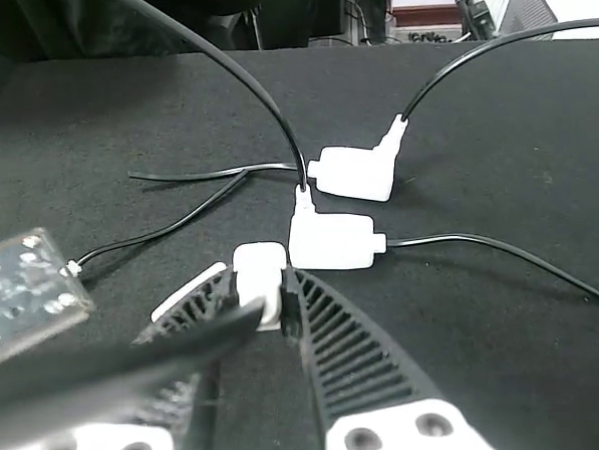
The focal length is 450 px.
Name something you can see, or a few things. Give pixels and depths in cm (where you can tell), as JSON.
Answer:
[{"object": "white outlet socket", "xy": [333, 240], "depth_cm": 25.8}, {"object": "small white block", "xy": [259, 266]}]

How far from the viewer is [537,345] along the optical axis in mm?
234

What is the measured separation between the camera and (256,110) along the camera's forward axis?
362 millimetres

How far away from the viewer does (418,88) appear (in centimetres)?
36.0

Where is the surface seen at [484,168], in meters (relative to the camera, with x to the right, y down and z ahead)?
(0.123, -0.038, 0.307)

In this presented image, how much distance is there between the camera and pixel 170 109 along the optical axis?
1.219 feet

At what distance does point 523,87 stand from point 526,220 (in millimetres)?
128

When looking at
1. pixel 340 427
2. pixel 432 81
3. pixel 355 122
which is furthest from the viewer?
pixel 355 122

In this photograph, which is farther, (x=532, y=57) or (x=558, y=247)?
(x=532, y=57)

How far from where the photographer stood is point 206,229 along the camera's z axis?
29.5 centimetres

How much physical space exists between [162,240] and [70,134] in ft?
0.471

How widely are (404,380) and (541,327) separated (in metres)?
0.184

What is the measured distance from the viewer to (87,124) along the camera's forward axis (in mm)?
368

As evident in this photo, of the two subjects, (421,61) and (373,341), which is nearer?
(373,341)

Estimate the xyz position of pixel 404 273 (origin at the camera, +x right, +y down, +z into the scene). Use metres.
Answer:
(0.061, 0.028, 0.264)

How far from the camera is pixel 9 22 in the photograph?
0.383 m

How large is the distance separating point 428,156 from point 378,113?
57 mm

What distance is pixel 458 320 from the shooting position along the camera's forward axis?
0.245 metres
